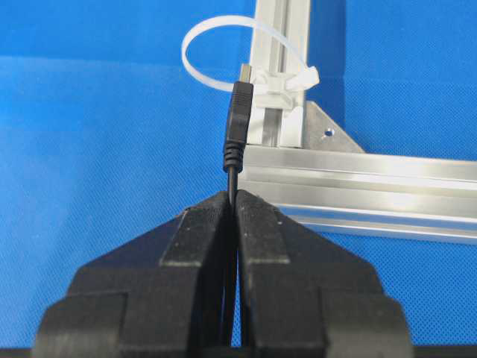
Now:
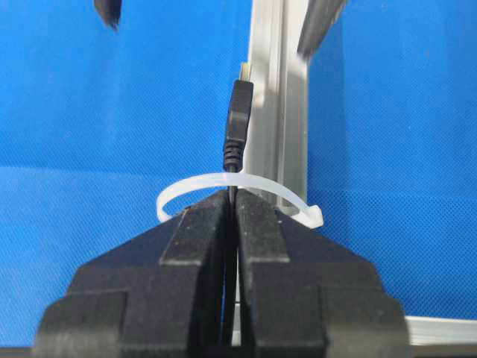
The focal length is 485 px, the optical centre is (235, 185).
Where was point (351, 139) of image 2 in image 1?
[349, 38]
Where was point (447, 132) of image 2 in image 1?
[437, 31]
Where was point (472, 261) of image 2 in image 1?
[454, 133]
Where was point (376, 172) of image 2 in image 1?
[370, 63]
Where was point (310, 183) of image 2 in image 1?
hidden
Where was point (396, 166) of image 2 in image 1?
[389, 59]
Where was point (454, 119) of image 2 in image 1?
[444, 21]
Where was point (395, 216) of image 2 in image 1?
[386, 98]
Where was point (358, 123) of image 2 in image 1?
[357, 25]
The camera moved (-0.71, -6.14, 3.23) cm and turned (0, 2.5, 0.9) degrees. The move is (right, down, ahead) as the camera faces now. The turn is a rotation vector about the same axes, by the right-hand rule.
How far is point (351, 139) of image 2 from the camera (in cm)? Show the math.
In image 1: (349, 38)
Lens distortion: small
Corrected for the turn = (349, 38) rotated by (0, -2.5, -0.9) degrees = (325, 38)
Shift in y = 38 - 139 = -101 px
Pixels from centre = 38 - 185 = -147 px
Depth = (focal length * move down - pixels from centre * move ahead) / shift = (485 * (-6.14) - (-147) * 3.23) / (-101) = (-2977.9 - (-474.81)) / (-101) = -2503.09 / (-101) = 24.8 cm
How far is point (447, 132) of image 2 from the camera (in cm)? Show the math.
In image 1: (437, 31)
Lens distortion: small
Corrected for the turn = (437, 31) rotated by (0, -2.5, -0.9) degrees = (410, 31)
Shift in y = 31 - 132 = -101 px
Pixels from centre = 31 - 185 = -154 px
Depth = (focal length * move down - pixels from centre * move ahead) / shift = (485 * (-6.14) - (-154) * 3.23) / (-101) = (-2977.9 - (-497.42)) / (-101) = -2480.48 / (-101) = 24.6 cm
